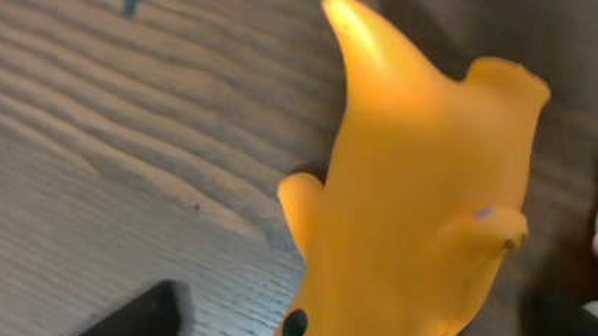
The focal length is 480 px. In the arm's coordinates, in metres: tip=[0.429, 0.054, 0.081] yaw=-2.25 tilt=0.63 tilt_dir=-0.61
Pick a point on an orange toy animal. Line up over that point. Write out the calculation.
Orange toy animal: at (409, 225)
Going straight down, the gripper lands at: (348, 285)
Gap right in the image ~ 0.017 m
Gap up in the image ~ 0.016 m
Image right, in the arm's axes = (cos(yaw), sin(yaw)) = (cos(-2.25), sin(-2.25)) = (-0.628, -0.778)
Image up, in the arm's axes = (-sin(yaw), cos(yaw)) = (0.778, -0.628)
Move = gap right * image right + gap up * image up = 0.017 * (-0.628, -0.778) + 0.016 * (0.778, -0.628) = (0.002, -0.023) m
Goal = tip + move = (0.429, 0.054) + (0.002, -0.023) = (0.431, 0.031) m
Distance to move = sqrt(0.002**2 + (-0.023)**2) = 0.023 m
Lined up to begin with (within 0.02 m)? 0.023 >= 0.02, so no
